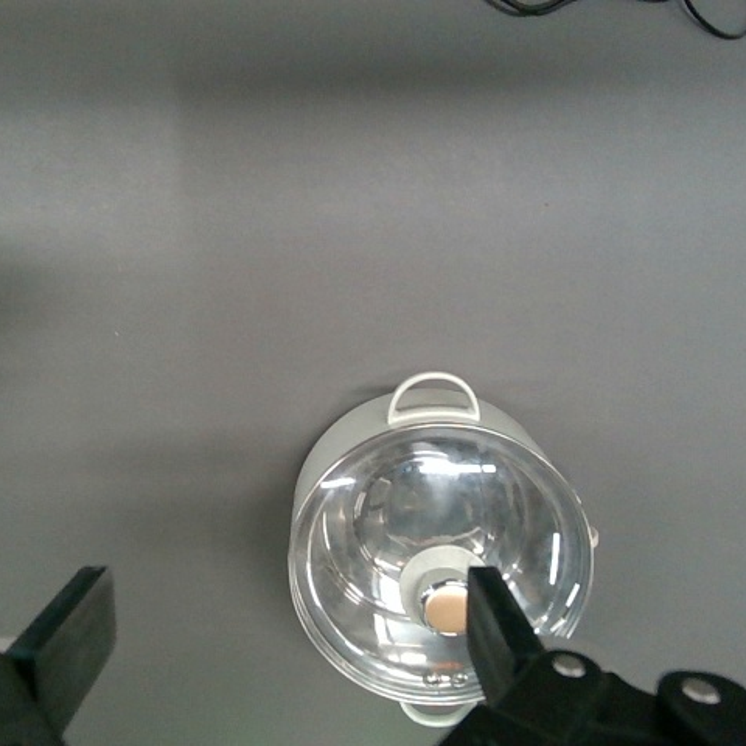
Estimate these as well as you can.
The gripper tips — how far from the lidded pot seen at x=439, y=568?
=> 29.4 cm
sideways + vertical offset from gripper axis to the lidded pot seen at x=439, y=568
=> 10.0 cm to the right; 10.9 cm down
